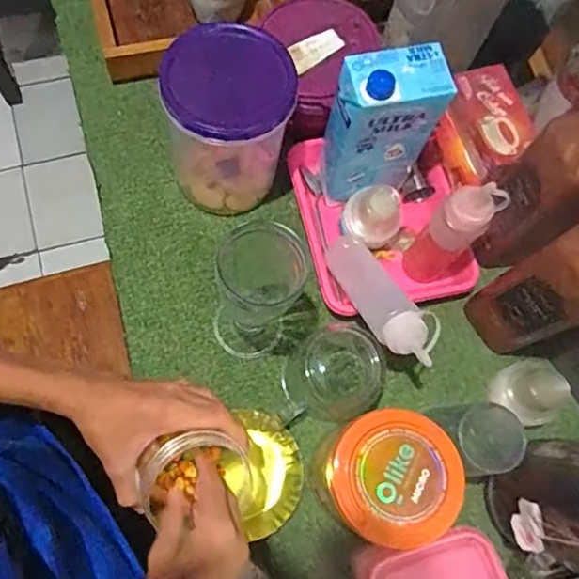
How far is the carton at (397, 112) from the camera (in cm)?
59.3
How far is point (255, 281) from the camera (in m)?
0.521
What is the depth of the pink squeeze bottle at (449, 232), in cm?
58.8
